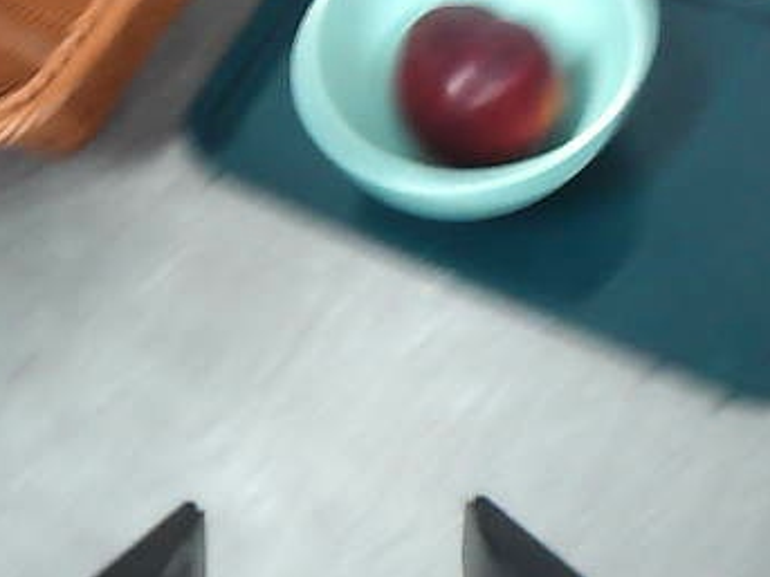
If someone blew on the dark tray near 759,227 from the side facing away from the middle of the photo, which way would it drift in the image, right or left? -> Left.
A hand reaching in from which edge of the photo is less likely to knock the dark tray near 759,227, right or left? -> Left.
